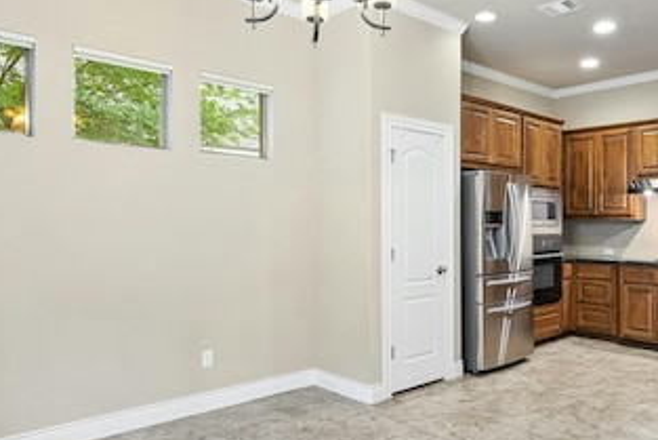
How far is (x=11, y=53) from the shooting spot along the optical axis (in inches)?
146

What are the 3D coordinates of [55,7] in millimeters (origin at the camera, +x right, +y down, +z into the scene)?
(-1590, -1276, 3766)

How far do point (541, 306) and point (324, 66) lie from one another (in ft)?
11.1

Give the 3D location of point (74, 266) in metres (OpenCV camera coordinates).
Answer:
(-1.51, 0.29, 3.78)

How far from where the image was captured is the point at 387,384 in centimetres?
436

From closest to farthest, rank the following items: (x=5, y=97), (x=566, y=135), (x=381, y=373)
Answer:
(x=5, y=97) → (x=381, y=373) → (x=566, y=135)

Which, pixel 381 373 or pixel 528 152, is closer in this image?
pixel 381 373

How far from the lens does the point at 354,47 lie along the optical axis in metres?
4.45

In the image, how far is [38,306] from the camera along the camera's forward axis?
3670 millimetres

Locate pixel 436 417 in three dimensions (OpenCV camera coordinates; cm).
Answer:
(78, 140, 387)

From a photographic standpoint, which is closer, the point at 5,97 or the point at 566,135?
the point at 5,97

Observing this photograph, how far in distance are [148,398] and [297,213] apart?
173 cm

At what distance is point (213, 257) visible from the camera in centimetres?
431

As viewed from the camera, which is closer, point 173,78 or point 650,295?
point 173,78

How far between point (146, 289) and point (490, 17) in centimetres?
347

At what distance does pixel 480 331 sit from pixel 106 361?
2.92 meters

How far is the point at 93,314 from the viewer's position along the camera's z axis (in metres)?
3.85

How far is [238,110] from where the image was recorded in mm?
4558

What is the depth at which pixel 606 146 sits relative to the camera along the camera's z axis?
620 cm

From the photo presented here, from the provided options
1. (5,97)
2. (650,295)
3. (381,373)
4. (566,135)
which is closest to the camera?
(5,97)

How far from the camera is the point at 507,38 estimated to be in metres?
5.23

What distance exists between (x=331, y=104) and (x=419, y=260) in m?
1.47

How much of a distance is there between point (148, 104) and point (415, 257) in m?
2.27
